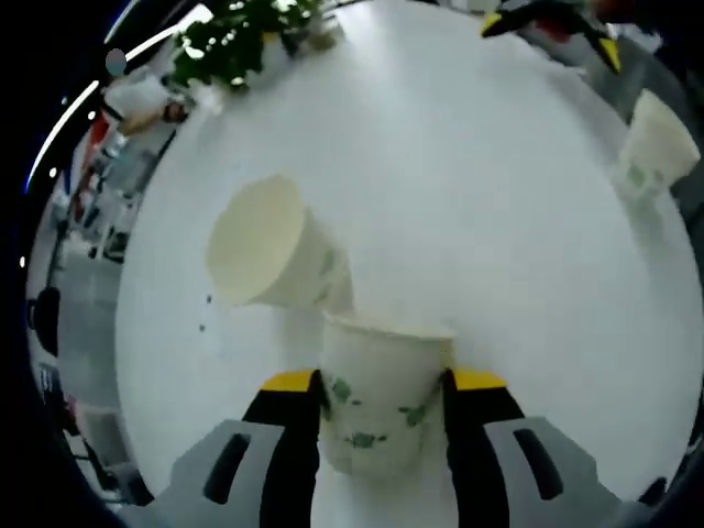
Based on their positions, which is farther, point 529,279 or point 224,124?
point 224,124

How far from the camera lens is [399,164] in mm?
195

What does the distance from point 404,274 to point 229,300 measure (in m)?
0.11

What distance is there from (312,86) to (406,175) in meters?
0.29

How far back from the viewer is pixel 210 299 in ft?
0.70

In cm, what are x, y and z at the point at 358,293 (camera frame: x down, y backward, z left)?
(1.7, -16.9, 1.2)

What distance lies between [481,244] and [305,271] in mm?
120

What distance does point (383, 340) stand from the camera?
0.09m

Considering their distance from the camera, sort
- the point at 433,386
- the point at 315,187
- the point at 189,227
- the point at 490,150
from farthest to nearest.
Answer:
the point at 189,227 > the point at 315,187 > the point at 490,150 > the point at 433,386

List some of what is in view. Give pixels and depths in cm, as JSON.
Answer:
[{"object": "upright cup", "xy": [380, 396], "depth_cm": 8.6}, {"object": "tipped cup", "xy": [276, 248], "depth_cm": 10.3}]

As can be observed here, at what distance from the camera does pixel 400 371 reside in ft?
0.29

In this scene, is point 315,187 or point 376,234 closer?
point 376,234

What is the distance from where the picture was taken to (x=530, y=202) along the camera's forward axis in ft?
0.50

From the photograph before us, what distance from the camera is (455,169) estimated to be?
0.18 metres

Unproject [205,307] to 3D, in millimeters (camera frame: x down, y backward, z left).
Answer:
(42, -213, 193)

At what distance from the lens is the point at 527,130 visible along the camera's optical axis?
170mm

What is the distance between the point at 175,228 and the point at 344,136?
334 millimetres

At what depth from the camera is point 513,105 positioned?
0.18 m
